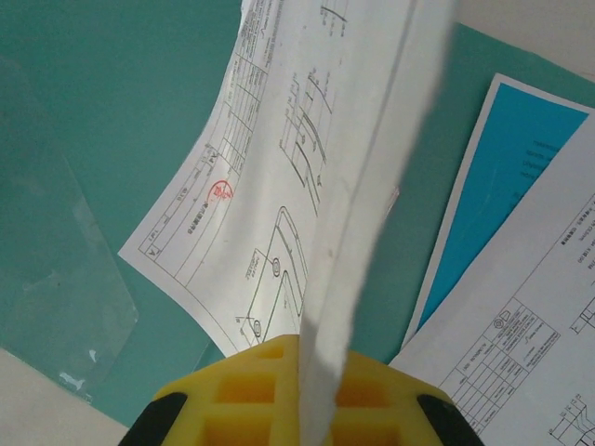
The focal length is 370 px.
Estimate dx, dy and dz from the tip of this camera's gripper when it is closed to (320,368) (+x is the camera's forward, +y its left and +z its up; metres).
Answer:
(-0.021, -0.004, 0.005)

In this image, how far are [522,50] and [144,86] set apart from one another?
23.3 cm

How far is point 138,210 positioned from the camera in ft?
0.747

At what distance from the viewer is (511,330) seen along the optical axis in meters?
0.208

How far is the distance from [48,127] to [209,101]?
10.8 cm

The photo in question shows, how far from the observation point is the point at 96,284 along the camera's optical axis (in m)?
0.227

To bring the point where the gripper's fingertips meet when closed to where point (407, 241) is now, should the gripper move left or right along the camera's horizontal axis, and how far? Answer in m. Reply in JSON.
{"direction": "right", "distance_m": 0.064}

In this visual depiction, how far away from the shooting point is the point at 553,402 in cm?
20.4

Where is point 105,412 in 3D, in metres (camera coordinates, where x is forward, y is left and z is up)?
(0.223, 0.117, -0.117)

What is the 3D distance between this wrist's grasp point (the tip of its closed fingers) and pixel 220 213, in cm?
14.0

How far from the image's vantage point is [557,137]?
0.211m

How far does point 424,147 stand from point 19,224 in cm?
25.9

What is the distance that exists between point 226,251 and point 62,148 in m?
0.128

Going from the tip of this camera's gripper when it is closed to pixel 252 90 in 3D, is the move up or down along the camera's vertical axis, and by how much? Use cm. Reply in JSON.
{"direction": "up", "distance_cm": 10.9}

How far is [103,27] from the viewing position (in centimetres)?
23.6

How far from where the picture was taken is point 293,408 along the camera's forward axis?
60 mm

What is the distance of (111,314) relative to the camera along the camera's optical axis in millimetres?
226

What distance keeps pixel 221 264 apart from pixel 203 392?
0.507ft

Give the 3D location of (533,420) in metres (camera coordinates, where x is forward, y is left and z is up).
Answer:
(0.205, -0.134, -0.112)

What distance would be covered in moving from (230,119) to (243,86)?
0.067 ft

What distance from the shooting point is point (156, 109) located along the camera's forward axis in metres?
0.230

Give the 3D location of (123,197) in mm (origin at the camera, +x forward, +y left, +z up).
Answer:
(229, 109, 16)
